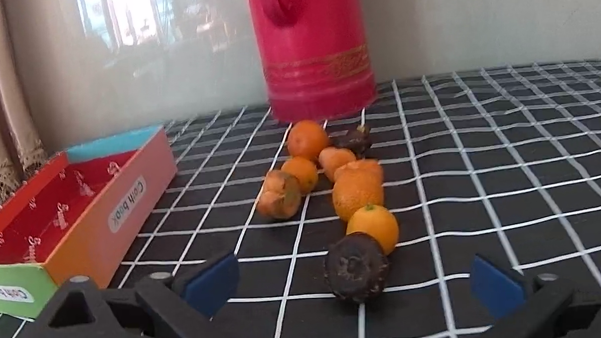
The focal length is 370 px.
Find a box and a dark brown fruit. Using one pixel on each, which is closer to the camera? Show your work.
Box: at (91, 234), depth: about 21.7 cm
Dark brown fruit: at (355, 264), depth: about 18.8 cm
Compare the depths: 18.8 < 21.7
Answer: dark brown fruit
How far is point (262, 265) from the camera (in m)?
0.23
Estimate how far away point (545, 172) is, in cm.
27.2
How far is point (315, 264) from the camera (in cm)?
22.7
